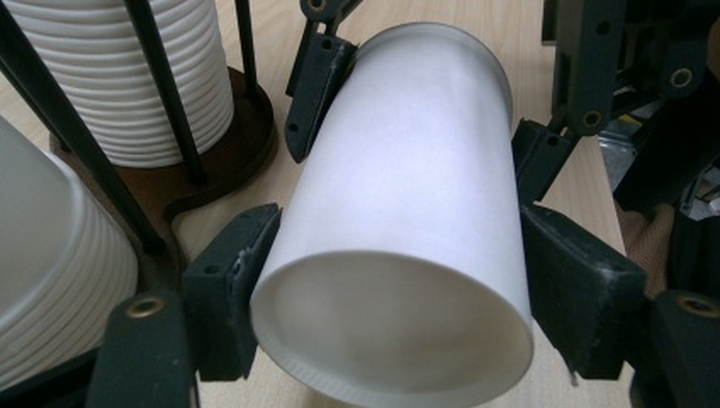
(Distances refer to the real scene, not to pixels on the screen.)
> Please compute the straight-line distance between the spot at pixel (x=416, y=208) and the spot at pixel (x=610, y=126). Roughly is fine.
Just about 1397 mm.
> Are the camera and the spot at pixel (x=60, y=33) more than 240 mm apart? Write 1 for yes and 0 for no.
0
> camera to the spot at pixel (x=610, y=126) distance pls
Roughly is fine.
I'd estimate 1179 mm.
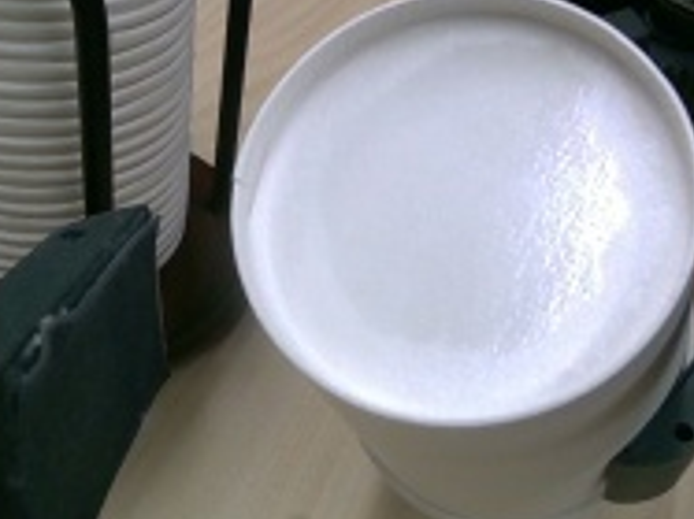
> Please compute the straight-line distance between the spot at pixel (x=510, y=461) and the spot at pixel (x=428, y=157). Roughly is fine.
Just about 38 mm.
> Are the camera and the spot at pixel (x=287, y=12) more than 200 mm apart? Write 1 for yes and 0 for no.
1
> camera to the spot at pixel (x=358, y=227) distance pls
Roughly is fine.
I'd estimate 97 mm.
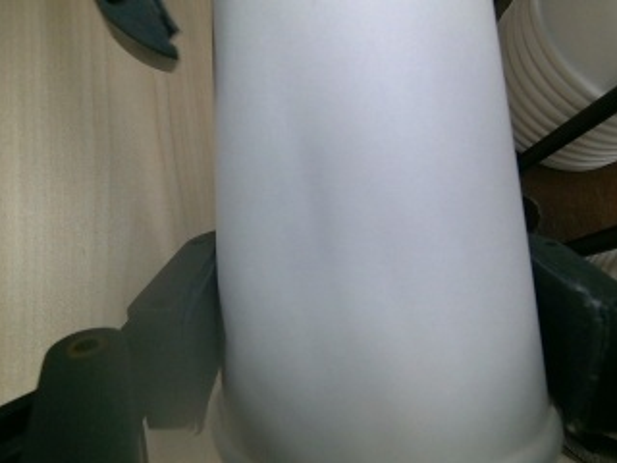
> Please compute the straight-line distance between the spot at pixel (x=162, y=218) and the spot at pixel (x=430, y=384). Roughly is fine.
Just about 128 mm.
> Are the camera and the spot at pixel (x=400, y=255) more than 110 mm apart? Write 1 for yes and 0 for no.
0
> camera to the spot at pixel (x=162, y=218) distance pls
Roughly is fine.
I'd estimate 162 mm.
